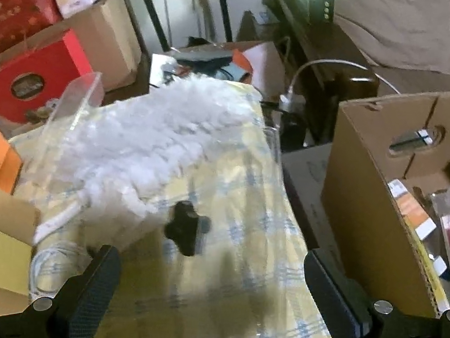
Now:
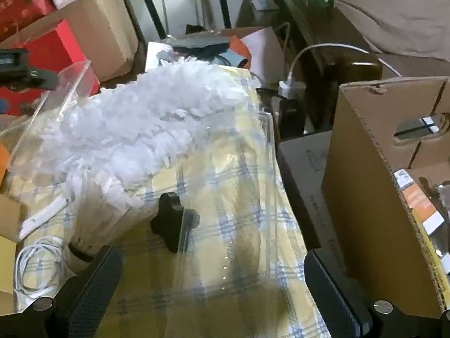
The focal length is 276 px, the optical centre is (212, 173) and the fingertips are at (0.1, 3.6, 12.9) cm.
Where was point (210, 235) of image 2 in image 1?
[221, 239]
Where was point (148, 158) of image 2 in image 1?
[162, 168]
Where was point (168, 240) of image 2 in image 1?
[182, 245]
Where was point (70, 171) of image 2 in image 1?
[89, 179]
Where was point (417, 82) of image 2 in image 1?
[411, 98]
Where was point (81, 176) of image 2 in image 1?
[101, 184]
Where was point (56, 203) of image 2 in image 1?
[71, 209]
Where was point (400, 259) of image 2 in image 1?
[394, 260]
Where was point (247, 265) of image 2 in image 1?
[256, 267]
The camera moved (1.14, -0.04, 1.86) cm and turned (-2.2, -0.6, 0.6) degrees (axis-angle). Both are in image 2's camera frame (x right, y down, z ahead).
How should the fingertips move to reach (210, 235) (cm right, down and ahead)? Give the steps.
Match in image 1: (221, 239)
Lens distortion: small
Corrected for the turn = (221, 239) rotated by (2.2, 0.6, -0.6) degrees = (224, 228)
Disparity in x = 224 - 210 = 14 px
Pixels from centre = 224 - 212 = 12 px
Depth = (focal length · move right - pixels from centre · move ahead) / disparity = (276 · 1.14 - 12 · 1.86) / 14 = (314.64 - 22.32) / 14 = 292.32 / 14 = 20.9 cm
Right of the camera = (x - centre x) · depth / focal length = (210 - 212) · 20.9 / 276 = -0.2 cm
Down from the camera = (y - centre y) · depth / focal length = (235 - 173) · 20.9 / 276 = 4.7 cm
Offset = (right, down, depth) - fingertips = (-0.2, 4.7, 20.9) - (0.1, 3.6, 12.9) = (-0.3, 1.1, 8.0) cm
Would closing now pinch that exact spot? no
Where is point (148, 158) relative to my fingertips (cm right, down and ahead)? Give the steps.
Match in image 1: (162, 168)
Lens distortion: small
Corrected for the turn = (162, 168) rotated by (2.2, 0.6, -0.6) degrees = (165, 158)
Disparity in x = 165 - 148 = 17 px
Pixels from centre = 165 - 212 = -47 px
Depth = (focal length · move right - pixels from centre · move ahead) / disparity = (276 · 1.14 - (-47) · 1.86) / 17 = (314.64 - (-87.42)) / 17 = 402.06 / 17 = 23.7 cm
Right of the camera ≈ -5.6 cm
Down from the camera ≈ -1.4 cm
Offset = (right, down, depth) - fingertips = (-5.6, -1.4, 23.7) - (0.1, 3.6, 12.9) = (-5.7, -5.0, 10.8) cm
Would closing now pinch that exact spot? no
